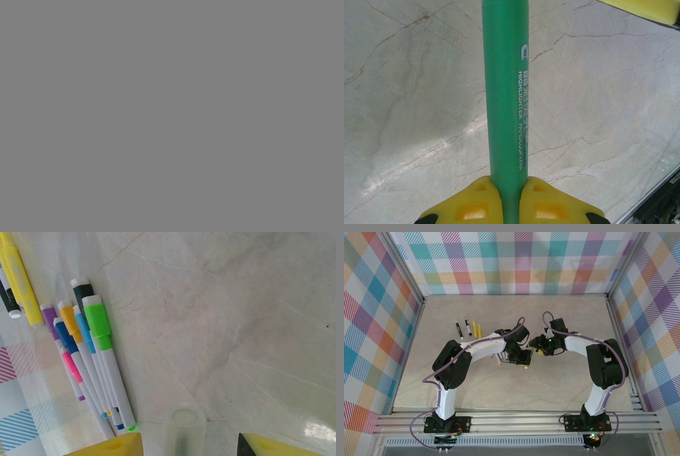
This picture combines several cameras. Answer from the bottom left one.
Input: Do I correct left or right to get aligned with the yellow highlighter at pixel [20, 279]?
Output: left
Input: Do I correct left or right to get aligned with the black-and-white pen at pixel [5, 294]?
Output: left
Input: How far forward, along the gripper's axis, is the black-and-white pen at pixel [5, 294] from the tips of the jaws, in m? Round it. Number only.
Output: 0.29
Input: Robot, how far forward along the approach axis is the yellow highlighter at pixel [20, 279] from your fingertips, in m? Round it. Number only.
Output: 0.23
